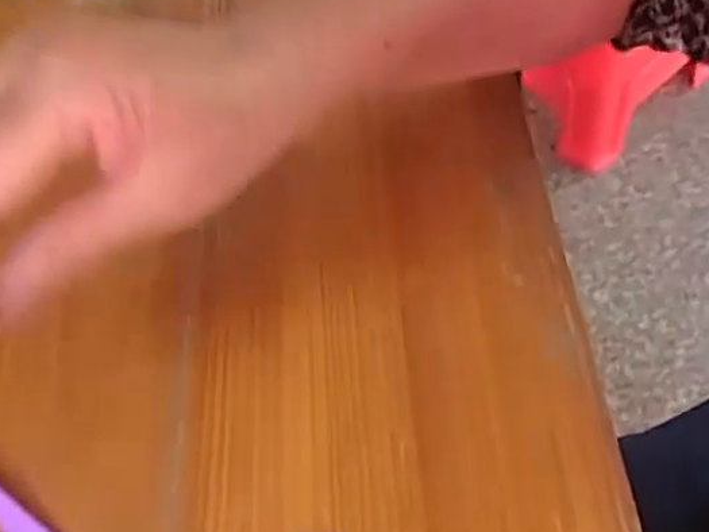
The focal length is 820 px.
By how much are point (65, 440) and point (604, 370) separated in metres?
0.93

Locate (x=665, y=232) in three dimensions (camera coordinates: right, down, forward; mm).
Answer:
(475, -51, 1216)

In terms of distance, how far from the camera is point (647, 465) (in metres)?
0.43

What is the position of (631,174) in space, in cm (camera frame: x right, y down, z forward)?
(44.4, -14.6, 127.1)

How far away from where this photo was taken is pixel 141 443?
0.29 m

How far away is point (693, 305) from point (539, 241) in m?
0.92

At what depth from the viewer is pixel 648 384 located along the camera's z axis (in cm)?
109.1

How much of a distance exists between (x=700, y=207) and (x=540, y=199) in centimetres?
100.4

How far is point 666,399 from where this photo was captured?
3.536 ft

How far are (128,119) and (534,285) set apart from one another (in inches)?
6.64

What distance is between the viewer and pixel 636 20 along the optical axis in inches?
13.96

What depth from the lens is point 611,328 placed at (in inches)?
45.03

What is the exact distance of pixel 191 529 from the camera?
0.28 meters

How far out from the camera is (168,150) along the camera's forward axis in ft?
0.81

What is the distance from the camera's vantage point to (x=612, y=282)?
1186 millimetres

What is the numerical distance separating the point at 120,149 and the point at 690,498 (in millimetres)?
309

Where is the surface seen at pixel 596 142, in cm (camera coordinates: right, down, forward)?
(40.7, -20.8, 133.3)

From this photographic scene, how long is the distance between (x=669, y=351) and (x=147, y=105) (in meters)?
1.01
